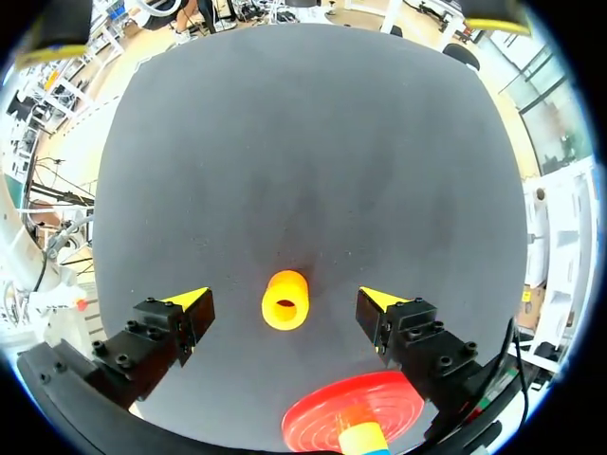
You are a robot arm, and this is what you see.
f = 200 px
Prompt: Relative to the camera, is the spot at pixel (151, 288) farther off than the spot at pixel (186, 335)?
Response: yep

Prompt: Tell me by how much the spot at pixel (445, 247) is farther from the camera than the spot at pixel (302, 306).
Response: ~50 millimeters

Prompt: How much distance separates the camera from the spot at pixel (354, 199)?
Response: ~163 millimeters

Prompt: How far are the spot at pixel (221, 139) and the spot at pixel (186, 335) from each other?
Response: ~166 millimeters

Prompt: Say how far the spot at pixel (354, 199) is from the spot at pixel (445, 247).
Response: ~110 millimeters

